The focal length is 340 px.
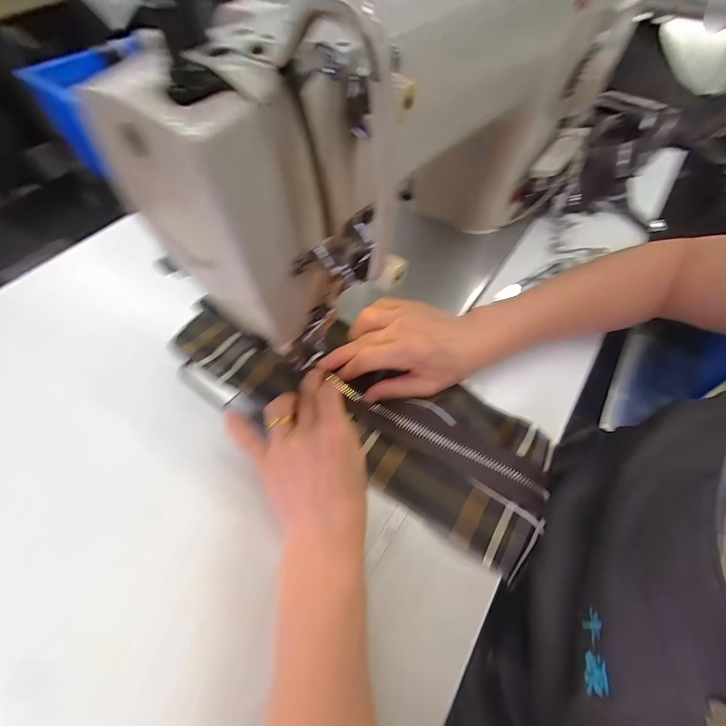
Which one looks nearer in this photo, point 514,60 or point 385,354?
point 385,354

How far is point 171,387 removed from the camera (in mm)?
297

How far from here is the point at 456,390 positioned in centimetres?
29.1

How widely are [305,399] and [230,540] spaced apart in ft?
0.35

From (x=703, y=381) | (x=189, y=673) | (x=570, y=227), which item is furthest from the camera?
(x=703, y=381)

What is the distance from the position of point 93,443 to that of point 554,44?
1.941 feet

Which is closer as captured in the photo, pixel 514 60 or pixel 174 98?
pixel 174 98

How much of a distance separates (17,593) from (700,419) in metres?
0.45

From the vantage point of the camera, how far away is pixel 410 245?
41.5cm

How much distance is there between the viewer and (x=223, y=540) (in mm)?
236

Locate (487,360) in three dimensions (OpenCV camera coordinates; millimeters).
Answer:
(104, -2, 288)

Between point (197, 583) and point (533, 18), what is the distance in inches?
20.72

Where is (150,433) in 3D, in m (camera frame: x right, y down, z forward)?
(-0.173, 0.058, 0.280)

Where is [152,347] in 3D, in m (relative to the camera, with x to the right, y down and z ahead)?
(-0.193, -0.015, 0.315)

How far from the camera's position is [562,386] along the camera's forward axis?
30.2 cm

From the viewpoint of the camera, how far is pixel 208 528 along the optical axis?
0.24m

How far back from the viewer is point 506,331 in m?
0.30

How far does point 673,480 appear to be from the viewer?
18.4cm

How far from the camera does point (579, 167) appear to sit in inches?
15.92

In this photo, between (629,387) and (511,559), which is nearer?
(511,559)

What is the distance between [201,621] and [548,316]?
1.134 ft

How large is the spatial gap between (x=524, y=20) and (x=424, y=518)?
16.34 inches

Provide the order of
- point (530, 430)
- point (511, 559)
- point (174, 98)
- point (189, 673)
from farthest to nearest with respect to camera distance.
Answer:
point (530, 430)
point (511, 559)
point (189, 673)
point (174, 98)
